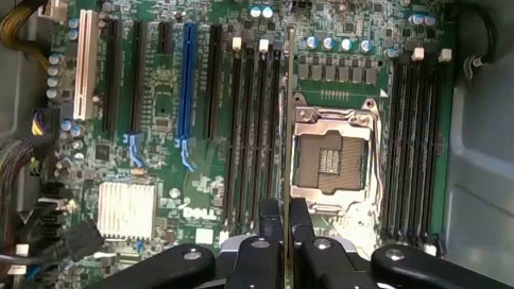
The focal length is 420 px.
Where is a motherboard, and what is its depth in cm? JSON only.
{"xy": [208, 92], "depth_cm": 32.5}
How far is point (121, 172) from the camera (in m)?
0.337
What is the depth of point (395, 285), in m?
0.098
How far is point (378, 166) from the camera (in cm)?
32.1
